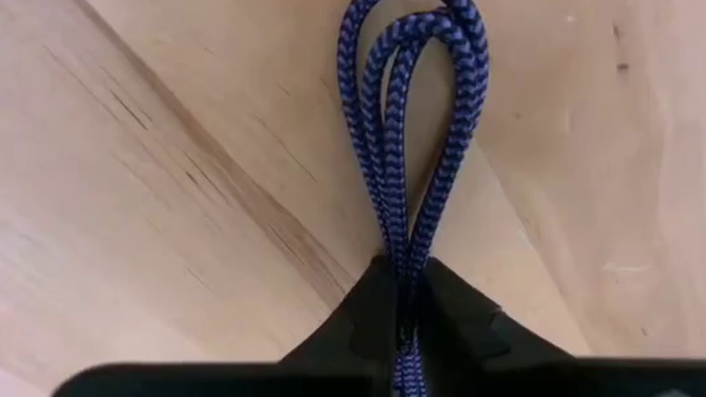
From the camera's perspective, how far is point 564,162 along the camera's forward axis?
10.7cm

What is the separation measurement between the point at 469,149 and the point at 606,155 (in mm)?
37

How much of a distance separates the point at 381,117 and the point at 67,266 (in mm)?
94

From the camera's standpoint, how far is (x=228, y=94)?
9.7cm

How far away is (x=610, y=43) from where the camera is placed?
93mm

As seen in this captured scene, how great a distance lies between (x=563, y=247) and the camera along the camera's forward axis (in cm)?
12.1

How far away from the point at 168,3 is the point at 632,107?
0.358ft

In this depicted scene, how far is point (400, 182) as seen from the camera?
0.096m

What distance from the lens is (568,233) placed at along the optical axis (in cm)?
11.9

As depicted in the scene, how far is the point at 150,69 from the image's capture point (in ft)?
0.306

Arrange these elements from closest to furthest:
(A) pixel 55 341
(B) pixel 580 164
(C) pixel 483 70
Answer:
(C) pixel 483 70, (B) pixel 580 164, (A) pixel 55 341

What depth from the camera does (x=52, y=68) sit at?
3.61 inches

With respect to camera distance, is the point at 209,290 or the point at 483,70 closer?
the point at 483,70

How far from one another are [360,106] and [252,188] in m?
0.037

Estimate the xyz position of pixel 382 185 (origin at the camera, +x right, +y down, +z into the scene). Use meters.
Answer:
(0.007, -0.003, 0.097)

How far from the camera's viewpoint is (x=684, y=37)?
93mm

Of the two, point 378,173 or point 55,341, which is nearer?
point 378,173

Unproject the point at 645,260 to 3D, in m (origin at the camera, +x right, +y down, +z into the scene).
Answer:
(0.090, 0.019, 0.125)

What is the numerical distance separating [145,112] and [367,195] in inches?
2.23

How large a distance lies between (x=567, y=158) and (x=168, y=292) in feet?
0.380

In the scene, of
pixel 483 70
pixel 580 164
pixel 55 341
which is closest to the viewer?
pixel 483 70

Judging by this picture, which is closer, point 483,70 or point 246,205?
point 483,70

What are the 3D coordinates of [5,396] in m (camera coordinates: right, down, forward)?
(-0.111, 0.063, 0.137)
